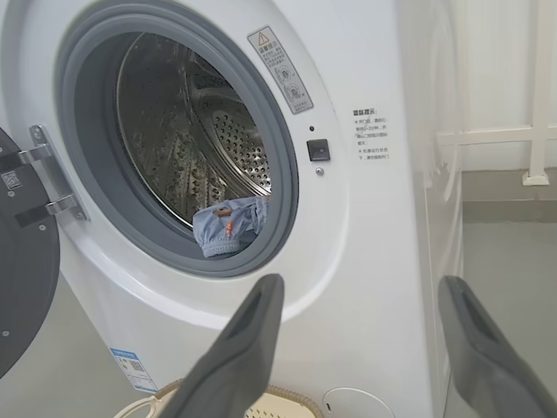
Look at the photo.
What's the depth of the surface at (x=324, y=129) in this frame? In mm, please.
Maybe 400 millimeters.
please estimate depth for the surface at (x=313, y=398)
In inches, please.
About 22.4 inches.
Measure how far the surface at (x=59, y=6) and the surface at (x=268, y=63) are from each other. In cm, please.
About 26.1 centimeters.
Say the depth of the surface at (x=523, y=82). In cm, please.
The surface at (x=523, y=82) sits about 110.7 centimeters away.
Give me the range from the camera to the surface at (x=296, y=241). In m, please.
It's about 0.480 meters away.
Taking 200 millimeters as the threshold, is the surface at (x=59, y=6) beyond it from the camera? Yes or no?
Yes
